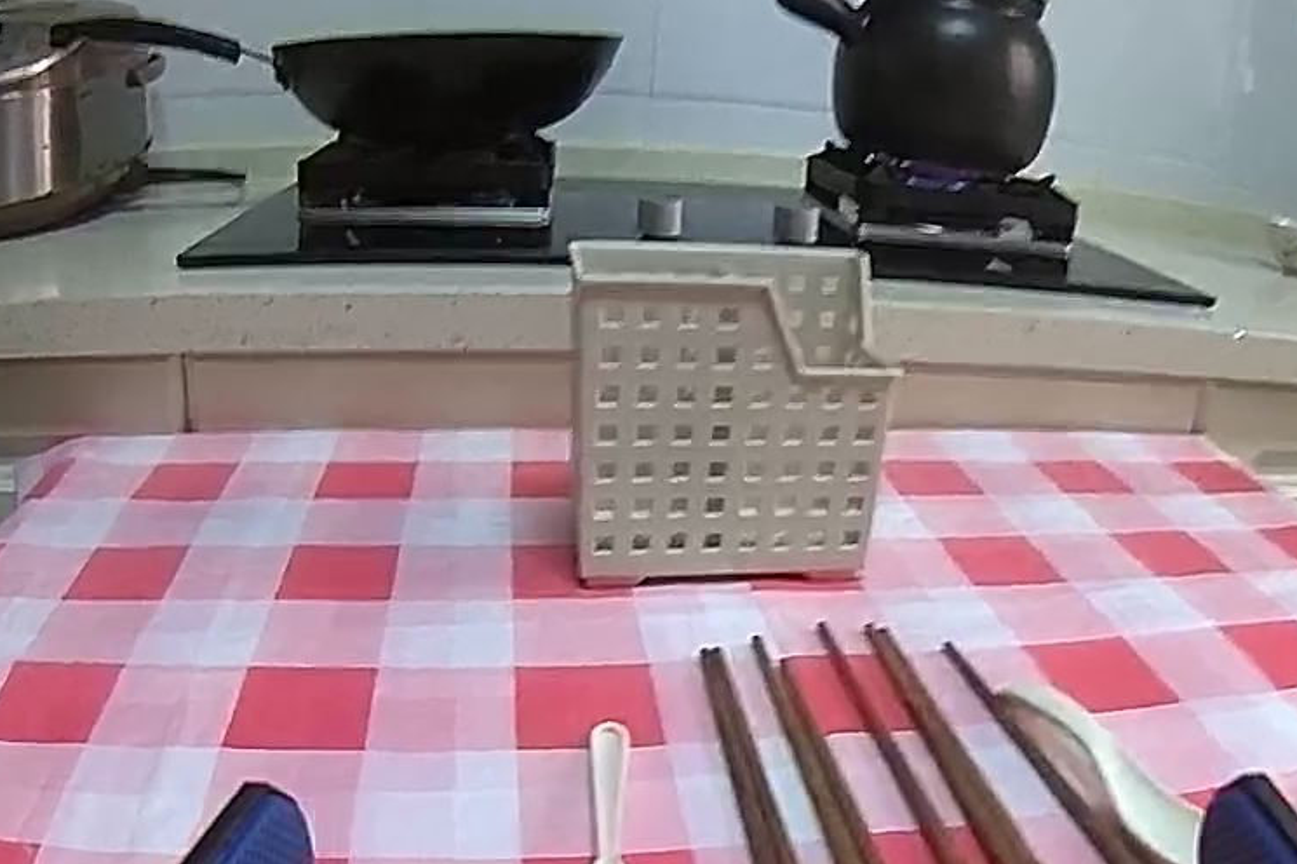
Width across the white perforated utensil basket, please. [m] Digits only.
0.141
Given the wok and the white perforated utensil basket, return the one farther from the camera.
wok
